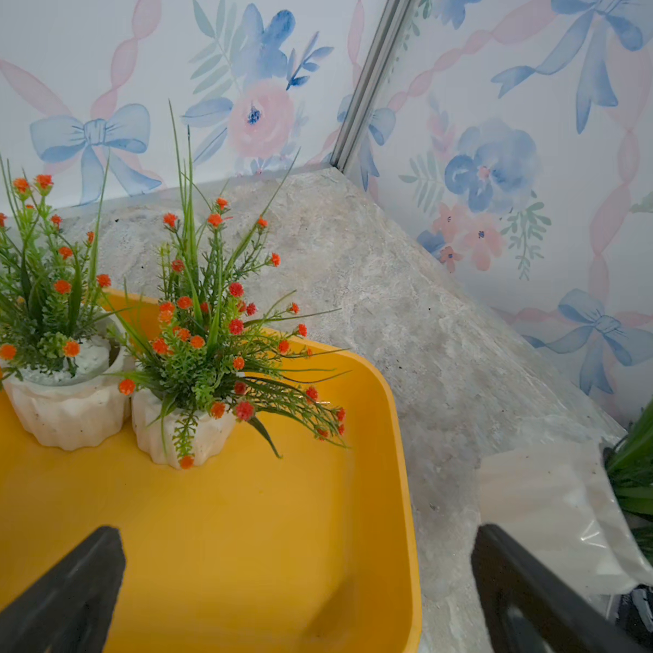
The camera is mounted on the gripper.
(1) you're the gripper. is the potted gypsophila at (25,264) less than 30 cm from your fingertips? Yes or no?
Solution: yes
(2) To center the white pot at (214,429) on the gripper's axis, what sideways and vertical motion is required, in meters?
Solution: left: 0.067; down: 0.107
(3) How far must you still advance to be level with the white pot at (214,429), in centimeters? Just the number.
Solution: 16.4
